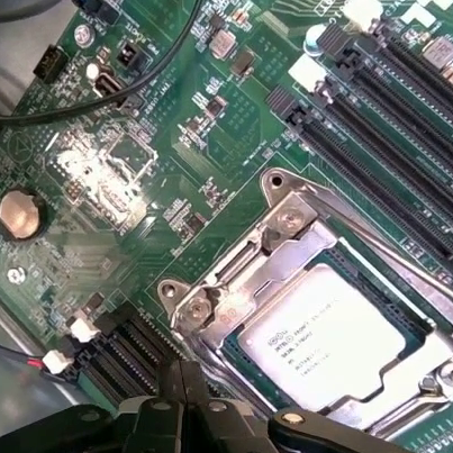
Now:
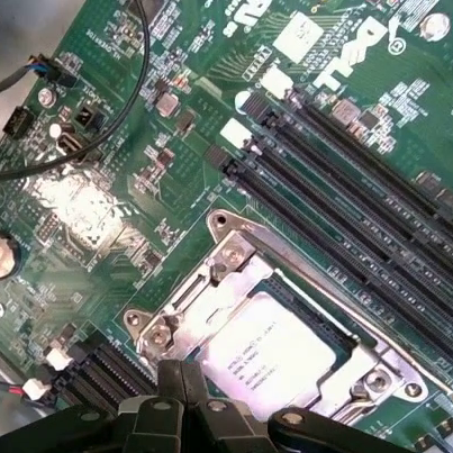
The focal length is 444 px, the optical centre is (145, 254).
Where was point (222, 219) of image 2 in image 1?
[277, 180]
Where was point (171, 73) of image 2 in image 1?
[229, 7]
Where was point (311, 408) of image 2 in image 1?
[369, 401]
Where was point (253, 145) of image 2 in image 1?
[325, 89]
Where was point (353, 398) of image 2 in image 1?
[422, 392]
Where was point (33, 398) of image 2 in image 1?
[53, 372]
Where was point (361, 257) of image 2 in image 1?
[443, 229]
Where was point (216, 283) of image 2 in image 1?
[268, 252]
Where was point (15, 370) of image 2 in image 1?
[34, 341]
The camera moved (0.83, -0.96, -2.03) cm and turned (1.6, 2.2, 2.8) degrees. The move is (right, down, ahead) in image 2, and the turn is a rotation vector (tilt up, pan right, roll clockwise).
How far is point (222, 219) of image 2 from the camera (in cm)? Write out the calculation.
Same point in image 1: (277, 180)
Lens distortion: small
Corrected for the turn = (277, 180) rotated by (-1.6, -2.2, -2.8) degrees = (255, 188)
Shift in x = 255 − 222 = 33 px
Pixels from centre = 255 − 145 = 110 px
Depth = (focal length × move right − pixels from centre × move ahead) / shift = (444 × 0.83 − 110 × (-2.03)) / 33 = (368.52 − (-223.3)) / 33 = 591.82 / 33 = 17.9 cm
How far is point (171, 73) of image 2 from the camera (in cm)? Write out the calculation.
Same point in image 1: (229, 7)
Lens distortion: small
Corrected for the turn = (229, 7) rotated by (-1.6, -2.2, -2.8) degrees = (199, 21)
Shift in y = 21 − 73 = -52 px
Pixels from centre = 21 − 254 = -233 px
Depth = (focal length × move down − pixels from centre × move ahead) / shift = (444 × (-0.96) − (-233) × (-2.03)) / (-52) = (-426.24 − 472.99) / (-52) = -899.23 / (-52) = 17.3 cm
